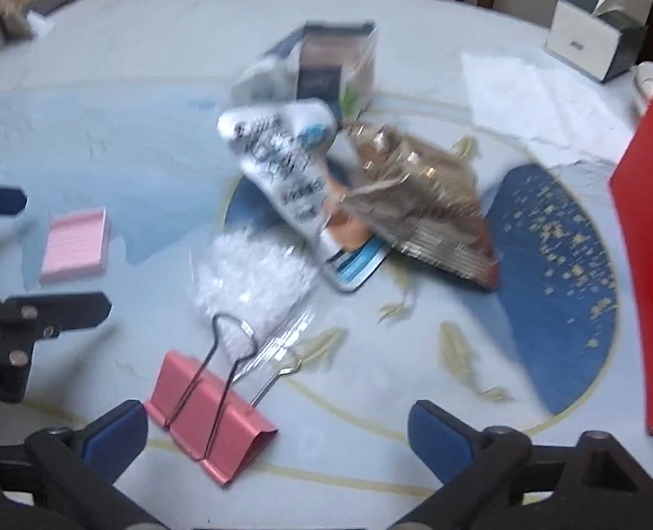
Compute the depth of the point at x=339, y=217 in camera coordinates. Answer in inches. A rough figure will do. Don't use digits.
ten inches
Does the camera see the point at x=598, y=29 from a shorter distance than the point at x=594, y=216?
no
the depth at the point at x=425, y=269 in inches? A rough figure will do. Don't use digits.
nine inches
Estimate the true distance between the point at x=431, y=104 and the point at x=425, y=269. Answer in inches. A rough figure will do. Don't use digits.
seven inches
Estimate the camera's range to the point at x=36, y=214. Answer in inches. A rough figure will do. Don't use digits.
ten inches
